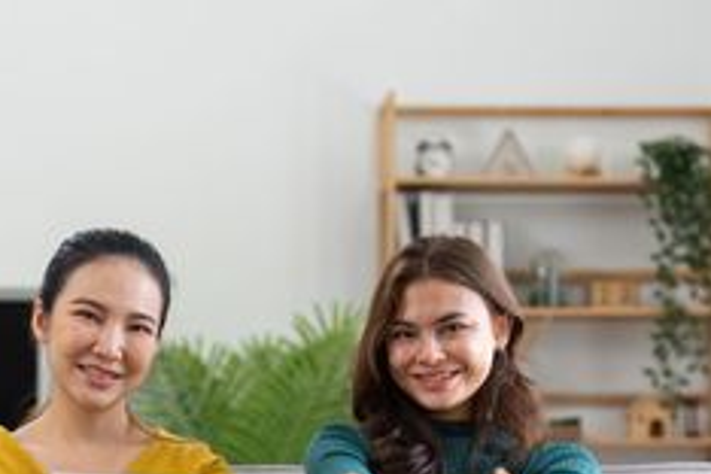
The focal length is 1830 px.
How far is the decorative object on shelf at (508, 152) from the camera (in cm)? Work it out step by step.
Edge pixels: (483, 168), (534, 168)
Physical size ≈ 14.5 cm
Size in the image = 534 - 483 = 51 px
Depth = focal length · physical size / size in the image = 1830 · 14.5 / 51 = 520.3 cm
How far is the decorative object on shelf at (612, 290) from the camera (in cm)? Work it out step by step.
Edge pixels: (587, 292), (642, 292)
Physical size ≈ 15.8 cm
Size in the image = 642 - 587 = 55 px
Depth = focal length · physical size / size in the image = 1830 · 15.8 / 55 = 525.7 cm
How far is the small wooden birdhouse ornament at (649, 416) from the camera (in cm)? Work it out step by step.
Edge pixels: (626, 418), (673, 418)
Physical size ≈ 13.8 cm
Size in the image = 673 - 626 = 47 px
Depth = focal length · physical size / size in the image = 1830 · 13.8 / 47 = 537.3 cm
